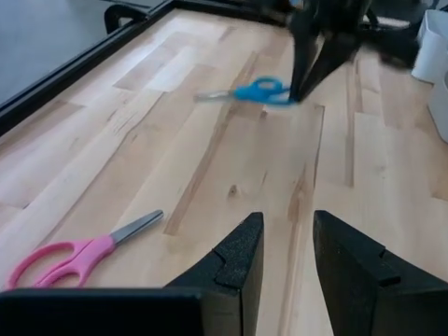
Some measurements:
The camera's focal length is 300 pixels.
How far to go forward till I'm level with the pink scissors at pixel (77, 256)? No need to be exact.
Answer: 0.11 m.
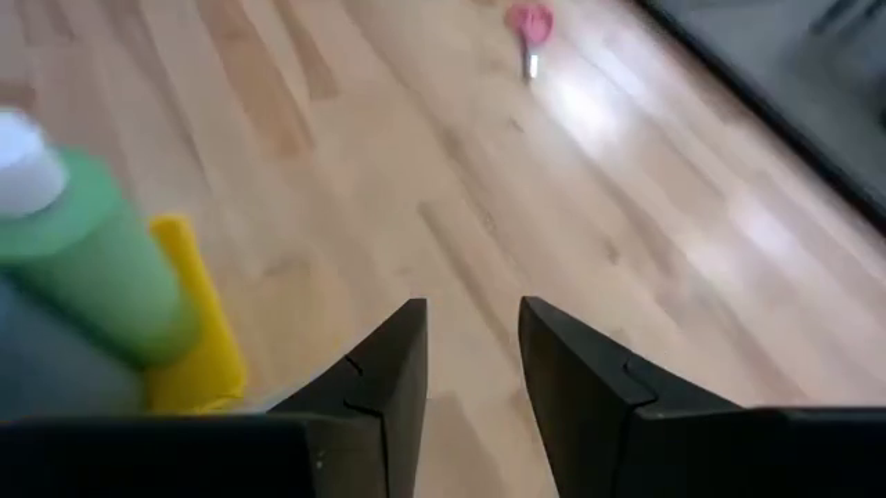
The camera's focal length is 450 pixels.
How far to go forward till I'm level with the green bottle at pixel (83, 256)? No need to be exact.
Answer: 0.05 m.
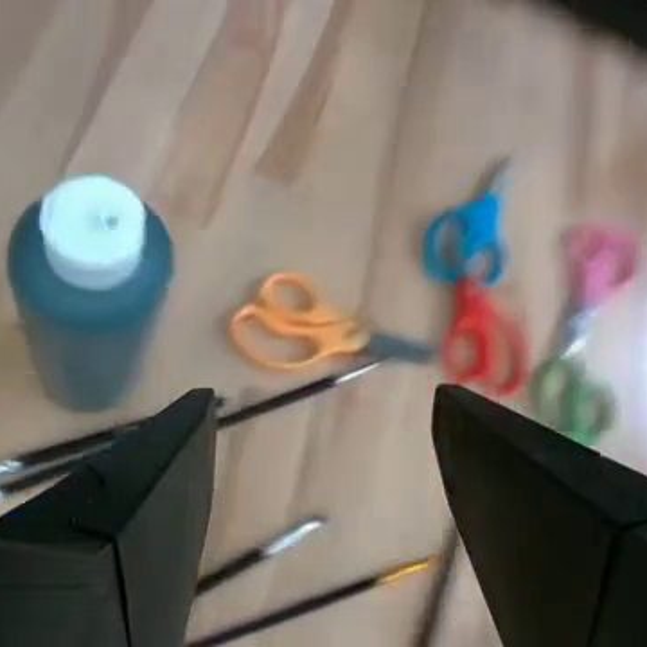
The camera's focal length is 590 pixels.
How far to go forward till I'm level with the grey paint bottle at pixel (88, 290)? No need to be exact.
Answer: 0.06 m.
